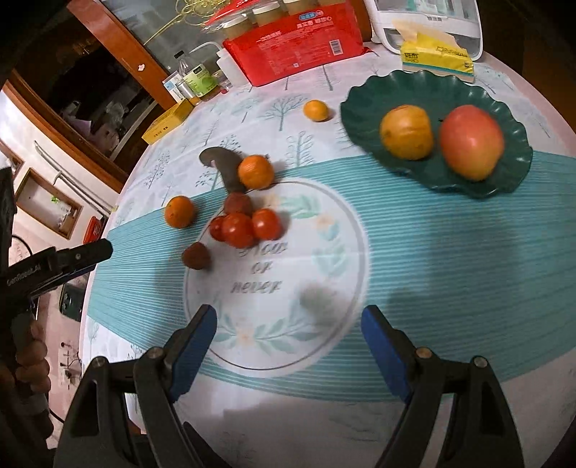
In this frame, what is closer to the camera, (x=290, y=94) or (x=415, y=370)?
(x=415, y=370)

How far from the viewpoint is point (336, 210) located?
0.198 m

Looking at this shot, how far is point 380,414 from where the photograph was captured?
11.3 cm

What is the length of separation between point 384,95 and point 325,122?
9.6 centimetres

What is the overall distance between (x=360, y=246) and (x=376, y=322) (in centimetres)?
9.0

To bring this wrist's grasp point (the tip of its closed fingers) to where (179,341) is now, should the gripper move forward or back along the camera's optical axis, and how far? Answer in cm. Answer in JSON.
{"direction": "back", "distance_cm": 5.1}

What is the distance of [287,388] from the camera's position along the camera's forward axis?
0.148 meters

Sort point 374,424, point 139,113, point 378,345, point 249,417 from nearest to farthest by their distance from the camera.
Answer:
point 378,345 → point 374,424 → point 249,417 → point 139,113

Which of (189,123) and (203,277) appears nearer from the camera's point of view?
(203,277)

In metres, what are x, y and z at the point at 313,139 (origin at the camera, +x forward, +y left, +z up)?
(0.252, -0.032, 0.137)

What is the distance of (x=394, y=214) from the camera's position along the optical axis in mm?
173

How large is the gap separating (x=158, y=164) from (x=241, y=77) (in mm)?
318

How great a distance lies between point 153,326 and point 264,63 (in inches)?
20.72

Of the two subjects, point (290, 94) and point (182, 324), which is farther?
point (290, 94)

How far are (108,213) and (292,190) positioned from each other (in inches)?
64.02

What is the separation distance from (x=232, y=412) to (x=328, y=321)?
12.2 cm

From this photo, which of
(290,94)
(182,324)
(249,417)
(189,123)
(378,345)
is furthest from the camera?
(189,123)

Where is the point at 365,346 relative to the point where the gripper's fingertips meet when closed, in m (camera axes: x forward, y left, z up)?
(0.012, -0.055, -0.035)

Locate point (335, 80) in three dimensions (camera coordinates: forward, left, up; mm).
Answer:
(309, -85, 306)

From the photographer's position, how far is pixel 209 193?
0.289 m

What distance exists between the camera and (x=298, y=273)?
187mm

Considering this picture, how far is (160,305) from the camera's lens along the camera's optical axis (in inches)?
9.49

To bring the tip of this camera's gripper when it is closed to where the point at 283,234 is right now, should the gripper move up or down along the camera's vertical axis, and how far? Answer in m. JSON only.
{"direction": "up", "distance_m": 0.049}

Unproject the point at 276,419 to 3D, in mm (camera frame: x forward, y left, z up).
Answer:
(139, 10, -139)

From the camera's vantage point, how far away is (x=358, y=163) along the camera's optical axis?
20.9cm

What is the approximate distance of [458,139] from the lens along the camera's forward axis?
119 mm

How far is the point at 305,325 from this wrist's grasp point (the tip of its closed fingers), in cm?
4.5
